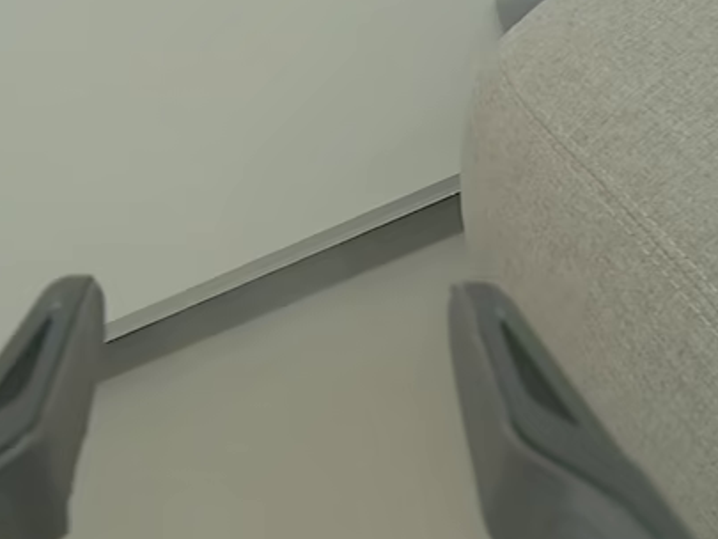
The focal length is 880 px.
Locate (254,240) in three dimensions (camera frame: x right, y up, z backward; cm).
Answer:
(-10.0, 2.8, -81.8)

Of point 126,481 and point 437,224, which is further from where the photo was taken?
point 437,224

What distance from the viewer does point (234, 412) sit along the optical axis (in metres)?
0.806

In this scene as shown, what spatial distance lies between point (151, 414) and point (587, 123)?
0.584m

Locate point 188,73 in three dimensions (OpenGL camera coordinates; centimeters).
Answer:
(-14.2, 16.4, -71.1)

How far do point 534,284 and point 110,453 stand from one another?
21.55 inches

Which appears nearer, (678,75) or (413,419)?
(678,75)

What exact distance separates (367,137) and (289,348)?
0.217 meters

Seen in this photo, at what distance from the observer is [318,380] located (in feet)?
2.614

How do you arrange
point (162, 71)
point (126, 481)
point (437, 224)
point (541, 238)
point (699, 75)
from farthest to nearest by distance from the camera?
point (437, 224) > point (126, 481) > point (162, 71) > point (541, 238) > point (699, 75)

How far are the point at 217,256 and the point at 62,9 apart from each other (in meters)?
0.270

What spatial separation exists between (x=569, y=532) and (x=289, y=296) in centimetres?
82.5

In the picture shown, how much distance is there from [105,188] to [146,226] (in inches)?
2.10

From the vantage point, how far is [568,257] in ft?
1.216

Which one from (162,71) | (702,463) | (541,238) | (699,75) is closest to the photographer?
(702,463)

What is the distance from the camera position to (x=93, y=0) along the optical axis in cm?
65.9

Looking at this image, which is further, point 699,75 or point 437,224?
point 437,224

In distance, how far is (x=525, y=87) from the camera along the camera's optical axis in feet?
1.405

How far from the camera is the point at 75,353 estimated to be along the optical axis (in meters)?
0.094

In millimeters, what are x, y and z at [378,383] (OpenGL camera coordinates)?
(15, -99, -770)

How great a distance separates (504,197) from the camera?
42.8cm

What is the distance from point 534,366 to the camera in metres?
0.097

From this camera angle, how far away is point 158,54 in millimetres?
696
